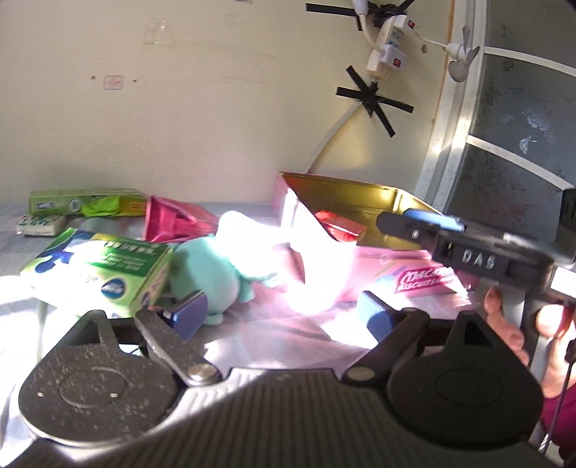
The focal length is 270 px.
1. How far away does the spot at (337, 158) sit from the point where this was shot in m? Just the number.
0.545
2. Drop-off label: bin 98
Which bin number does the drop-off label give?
Bin 98
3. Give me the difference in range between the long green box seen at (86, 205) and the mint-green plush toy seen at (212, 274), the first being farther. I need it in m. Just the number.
0.069
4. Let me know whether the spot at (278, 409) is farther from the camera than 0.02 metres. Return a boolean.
True
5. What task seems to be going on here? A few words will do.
Sorting items into a bin
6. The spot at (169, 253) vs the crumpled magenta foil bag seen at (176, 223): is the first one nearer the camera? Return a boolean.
True
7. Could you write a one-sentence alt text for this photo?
A black gripper reaches over a table holding colourful items and an open bin, with a person's hands at the right.
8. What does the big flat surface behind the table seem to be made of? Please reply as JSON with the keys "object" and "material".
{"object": "wall", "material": "painted plaster or drywall"}
